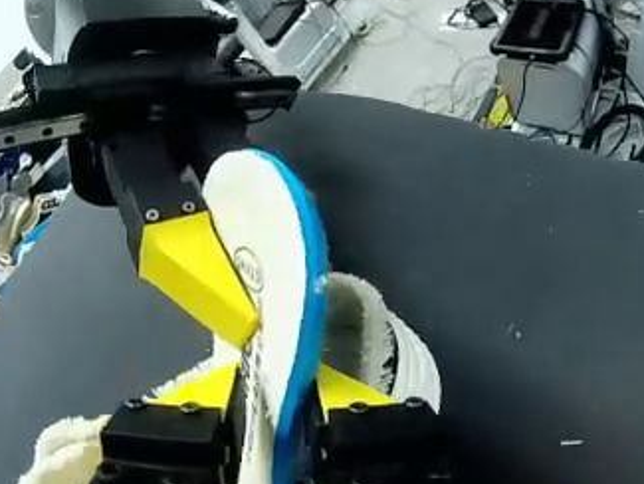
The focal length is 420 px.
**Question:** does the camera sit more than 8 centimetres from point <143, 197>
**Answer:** yes

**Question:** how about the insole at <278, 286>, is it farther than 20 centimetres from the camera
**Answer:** no

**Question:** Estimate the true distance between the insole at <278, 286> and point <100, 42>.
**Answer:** ~11.8 centimetres

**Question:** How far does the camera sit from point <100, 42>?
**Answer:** ~13.2 centimetres

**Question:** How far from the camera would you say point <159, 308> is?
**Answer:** ~28.1 centimetres

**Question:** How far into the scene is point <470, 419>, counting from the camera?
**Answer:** ~14.8 centimetres

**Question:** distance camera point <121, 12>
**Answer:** ~13.4 centimetres

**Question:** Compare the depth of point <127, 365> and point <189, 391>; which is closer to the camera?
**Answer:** point <189, 391>

